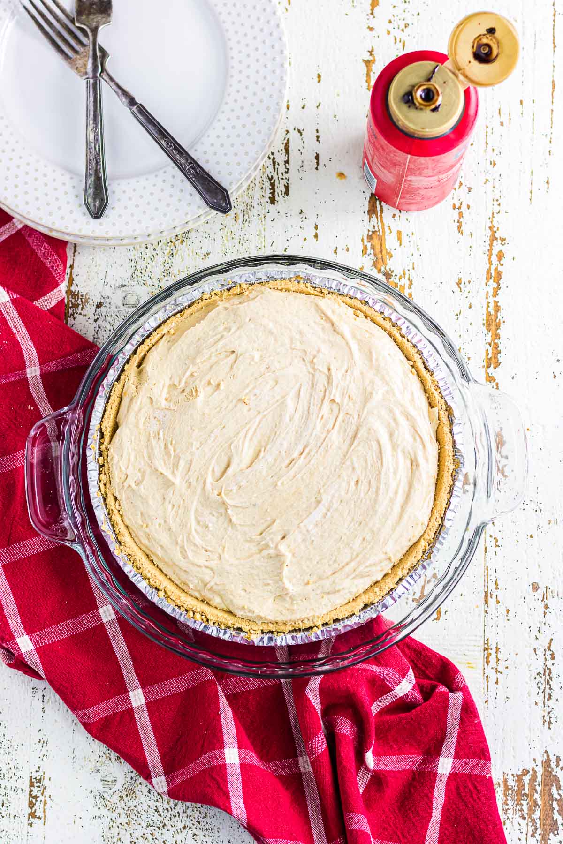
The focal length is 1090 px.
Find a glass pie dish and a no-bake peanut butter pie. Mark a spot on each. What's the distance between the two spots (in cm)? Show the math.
Glass pie dish: pixel (336, 641), depth ≈ 64.8 cm
No-bake peanut butter pie: pixel (275, 456), depth ≈ 59.5 cm
Gap across the image ≈ 11.7 cm
Depth gap = 64.8 − 59.5 = 5.3 cm
Total distance = √(gap across the image² + depth gap²) = √(11.7² + 5.3²) = 12.8 cm
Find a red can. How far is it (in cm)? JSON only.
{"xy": [432, 112], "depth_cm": 57.4}
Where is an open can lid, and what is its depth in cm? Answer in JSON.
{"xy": [483, 49], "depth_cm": 55.9}
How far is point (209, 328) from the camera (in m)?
0.60
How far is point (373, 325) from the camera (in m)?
0.62
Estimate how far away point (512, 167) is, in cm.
70.4
